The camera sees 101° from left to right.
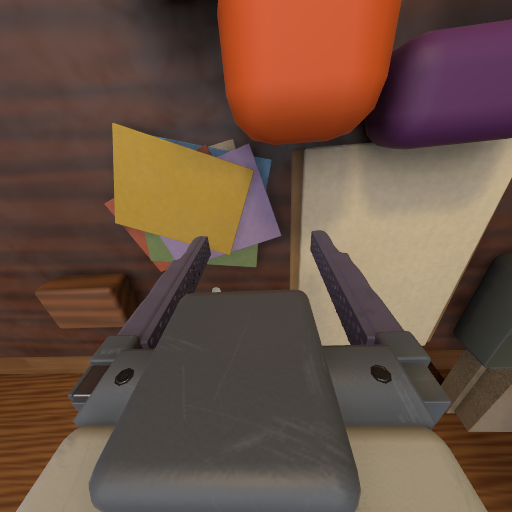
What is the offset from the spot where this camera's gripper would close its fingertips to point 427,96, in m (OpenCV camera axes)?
(0.093, -0.079, -0.051)

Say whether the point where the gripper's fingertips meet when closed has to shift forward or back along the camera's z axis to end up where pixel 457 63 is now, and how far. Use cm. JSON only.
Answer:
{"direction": "back", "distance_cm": 5.9}

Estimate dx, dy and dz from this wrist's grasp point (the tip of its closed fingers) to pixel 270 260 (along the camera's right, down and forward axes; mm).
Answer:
(14, 16, 72)

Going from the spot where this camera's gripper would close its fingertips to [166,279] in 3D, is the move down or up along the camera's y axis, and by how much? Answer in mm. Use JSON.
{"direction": "down", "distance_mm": 23}

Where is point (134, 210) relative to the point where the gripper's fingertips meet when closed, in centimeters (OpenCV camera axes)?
(-12.1, -3.4, 3.6)

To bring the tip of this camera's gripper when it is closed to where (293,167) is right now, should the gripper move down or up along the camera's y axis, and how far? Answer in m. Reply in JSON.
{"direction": "up", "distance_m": 0.070}

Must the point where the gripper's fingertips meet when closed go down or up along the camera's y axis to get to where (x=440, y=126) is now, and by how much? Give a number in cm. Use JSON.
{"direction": "up", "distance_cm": 6.7}

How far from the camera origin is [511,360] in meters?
0.250

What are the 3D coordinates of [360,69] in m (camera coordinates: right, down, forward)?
(0.049, -0.087, 0.097)

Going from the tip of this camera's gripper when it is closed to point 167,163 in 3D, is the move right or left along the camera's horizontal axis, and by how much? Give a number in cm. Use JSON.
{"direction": "left", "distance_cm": 8.0}

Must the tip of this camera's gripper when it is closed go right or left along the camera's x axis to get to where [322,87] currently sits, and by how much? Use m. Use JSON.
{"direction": "right", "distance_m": 0.029}

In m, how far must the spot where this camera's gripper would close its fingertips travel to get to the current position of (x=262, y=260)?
0.074

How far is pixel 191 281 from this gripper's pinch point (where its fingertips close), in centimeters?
6.4

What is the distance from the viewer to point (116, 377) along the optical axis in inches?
2.23

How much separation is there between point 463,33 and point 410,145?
0.052m

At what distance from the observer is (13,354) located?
342 millimetres

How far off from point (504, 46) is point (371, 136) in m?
0.066

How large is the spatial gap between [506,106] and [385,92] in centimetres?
6.4

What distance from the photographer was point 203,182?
189mm

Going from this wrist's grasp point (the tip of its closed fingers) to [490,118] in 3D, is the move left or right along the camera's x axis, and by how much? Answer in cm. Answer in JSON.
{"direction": "right", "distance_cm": 13.4}
